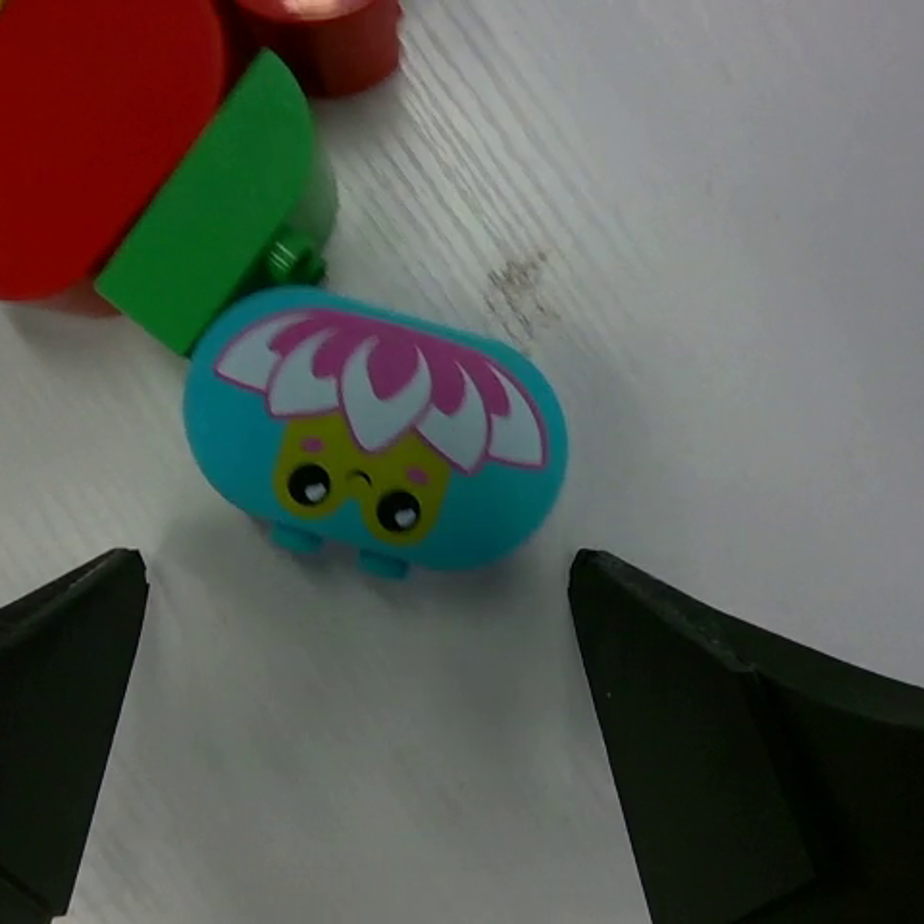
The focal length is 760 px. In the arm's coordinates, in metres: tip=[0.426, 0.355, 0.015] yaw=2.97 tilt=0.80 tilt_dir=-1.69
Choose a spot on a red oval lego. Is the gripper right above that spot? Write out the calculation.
Red oval lego: at (76, 106)
Where the gripper would land: (355, 559)
Offset right in the picture ~ -0.042 m
Offset up in the picture ~ 0.079 m
Picture right, in the arm's axes = (cos(yaw), sin(yaw)) = (cos(2.97), sin(2.97)) = (-0.985, 0.171)
Picture up, in the arm's axes = (-sin(yaw), cos(yaw)) = (-0.171, -0.985)
Move = offset right * picture right + offset up * picture up = -0.042 * (-0.985, 0.171) + 0.079 * (-0.171, -0.985) = (0.028, -0.085) m
Goal = tip + move = (0.426, 0.355) + (0.028, -0.085) = (0.454, 0.270) m
Distance to move = sqrt(0.028**2 + (-0.085)**2) = 0.089 m
Lined up (within 0.02 m)? 0.089 >= 0.02, so no
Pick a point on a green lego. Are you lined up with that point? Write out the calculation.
Green lego: at (237, 222)
Where the gripper would land: (355, 559)
Offset right in the picture ~ -0.016 m
Offset up in the picture ~ 0.060 m
Picture right, in the arm's axes = (cos(yaw), sin(yaw)) = (cos(2.97), sin(2.97)) = (-0.985, 0.171)
Picture up, in the arm's axes = (-sin(yaw), cos(yaw)) = (-0.171, -0.985)
Move = offset right * picture right + offset up * picture up = -0.016 * (-0.985, 0.171) + 0.060 * (-0.171, -0.985) = (0.005, -0.062) m
Goal = tip + move = (0.426, 0.355) + (0.005, -0.062) = (0.431, 0.293) m
Distance to move = sqrt(0.005**2 + (-0.062)**2) = 0.062 m
Lined up (within 0.02 m)? 0.062 >= 0.02, so no
